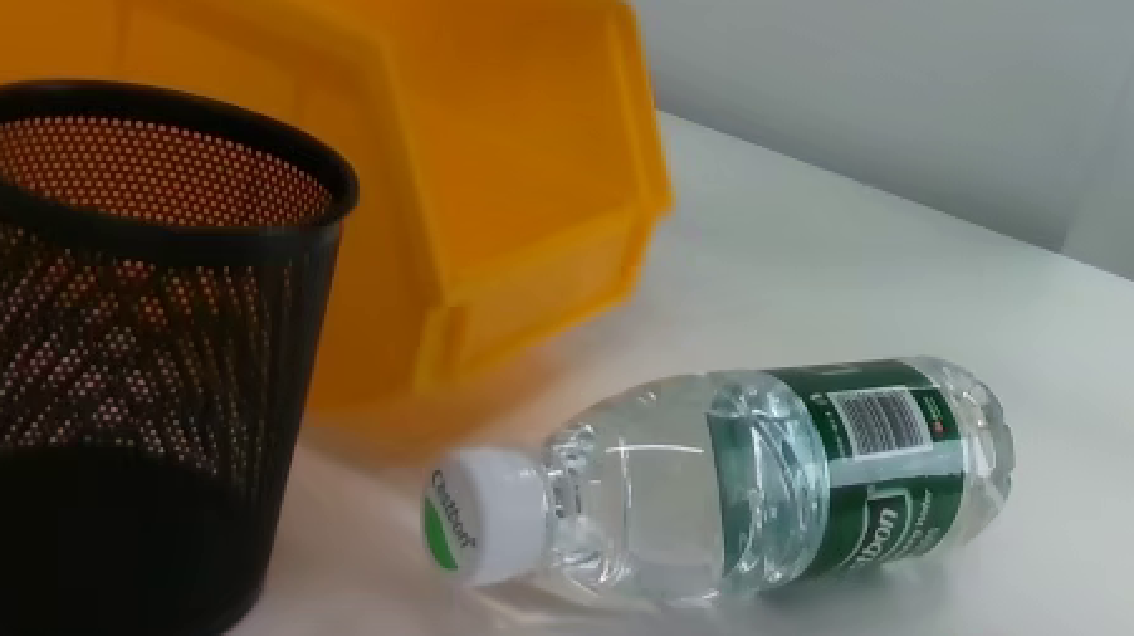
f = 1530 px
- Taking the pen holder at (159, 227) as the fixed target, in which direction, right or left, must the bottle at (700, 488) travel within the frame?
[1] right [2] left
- 2
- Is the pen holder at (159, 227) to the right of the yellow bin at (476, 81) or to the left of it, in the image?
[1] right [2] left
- 2
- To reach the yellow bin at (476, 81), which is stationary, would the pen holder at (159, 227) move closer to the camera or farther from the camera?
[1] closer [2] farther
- 2
